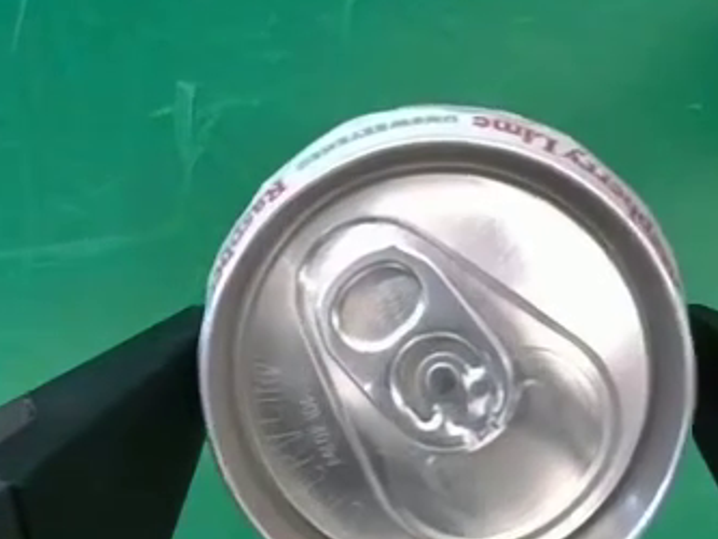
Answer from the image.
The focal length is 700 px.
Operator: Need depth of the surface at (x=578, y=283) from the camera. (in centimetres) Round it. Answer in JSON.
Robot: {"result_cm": 9}
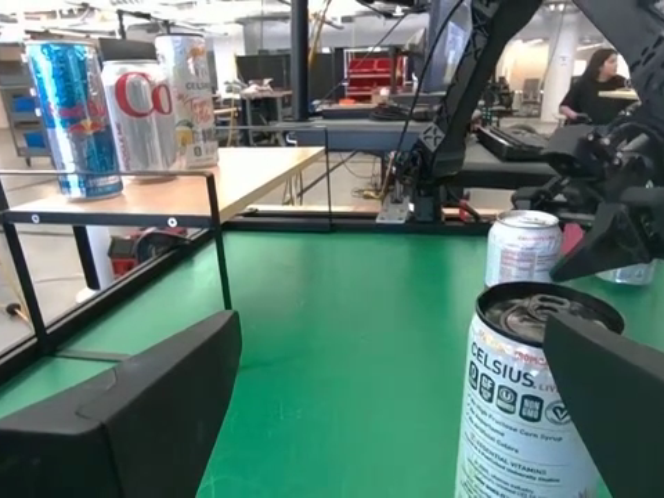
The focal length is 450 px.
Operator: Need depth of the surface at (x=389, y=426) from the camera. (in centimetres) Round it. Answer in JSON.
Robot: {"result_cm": 33}
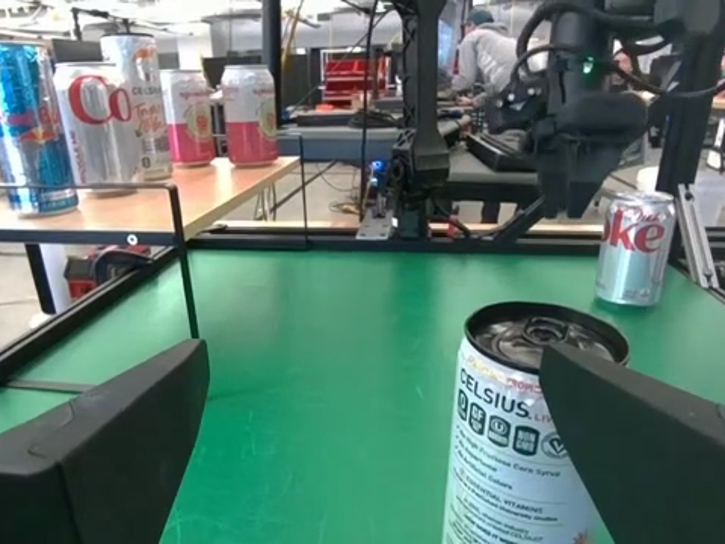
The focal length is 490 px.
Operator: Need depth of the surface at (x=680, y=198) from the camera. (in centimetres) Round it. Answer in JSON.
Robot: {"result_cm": 68}
